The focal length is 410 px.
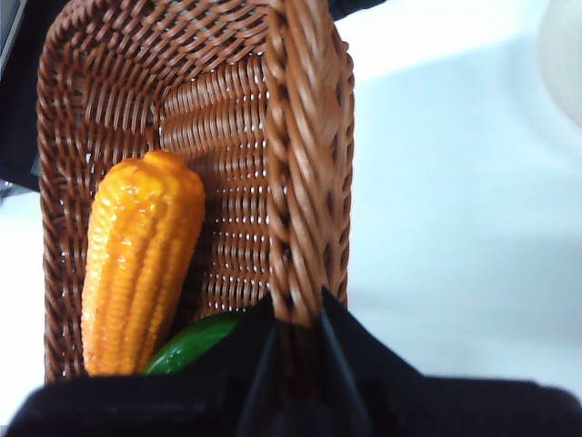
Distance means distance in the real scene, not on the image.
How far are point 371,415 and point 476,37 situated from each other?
0.368 meters

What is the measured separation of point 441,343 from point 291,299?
22.4 centimetres

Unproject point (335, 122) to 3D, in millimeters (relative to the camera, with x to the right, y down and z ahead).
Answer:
(11, -29, 123)

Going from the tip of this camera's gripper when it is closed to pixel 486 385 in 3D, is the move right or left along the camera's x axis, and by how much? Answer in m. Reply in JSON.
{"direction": "right", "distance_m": 0.025}

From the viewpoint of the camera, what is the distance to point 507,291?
11.02 inches

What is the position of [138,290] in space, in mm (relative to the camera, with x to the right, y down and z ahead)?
(-77, 35, 198)

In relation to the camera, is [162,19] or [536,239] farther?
[536,239]

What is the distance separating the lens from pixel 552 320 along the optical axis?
0.260 m

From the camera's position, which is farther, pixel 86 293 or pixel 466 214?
pixel 466 214

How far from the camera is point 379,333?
32.3cm

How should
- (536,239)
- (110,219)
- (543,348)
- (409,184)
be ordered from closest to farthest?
(110,219) < (543,348) < (536,239) < (409,184)

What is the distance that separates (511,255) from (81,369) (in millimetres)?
281

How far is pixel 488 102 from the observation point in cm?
32.9

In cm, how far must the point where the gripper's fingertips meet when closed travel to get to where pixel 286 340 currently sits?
1.6

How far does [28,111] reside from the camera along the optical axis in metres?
0.648

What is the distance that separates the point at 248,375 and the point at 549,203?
0.896 ft

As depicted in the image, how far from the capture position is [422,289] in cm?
31.4

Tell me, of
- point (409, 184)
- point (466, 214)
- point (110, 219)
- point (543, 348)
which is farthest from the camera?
point (409, 184)

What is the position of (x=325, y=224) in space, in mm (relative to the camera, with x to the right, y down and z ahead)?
(8, 2, 114)

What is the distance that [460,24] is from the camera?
1.204ft

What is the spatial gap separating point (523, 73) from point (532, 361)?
0.213 meters

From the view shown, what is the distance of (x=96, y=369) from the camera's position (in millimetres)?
201

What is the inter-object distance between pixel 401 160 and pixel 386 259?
8.9cm

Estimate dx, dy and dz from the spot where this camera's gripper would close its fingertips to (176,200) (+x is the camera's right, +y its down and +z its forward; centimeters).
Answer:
(-5.8, -3.7, 7.1)

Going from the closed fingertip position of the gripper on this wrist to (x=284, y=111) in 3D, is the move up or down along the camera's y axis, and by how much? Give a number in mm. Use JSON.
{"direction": "up", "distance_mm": 58}

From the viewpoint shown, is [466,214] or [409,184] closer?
[466,214]

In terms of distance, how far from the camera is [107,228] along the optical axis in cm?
19.1
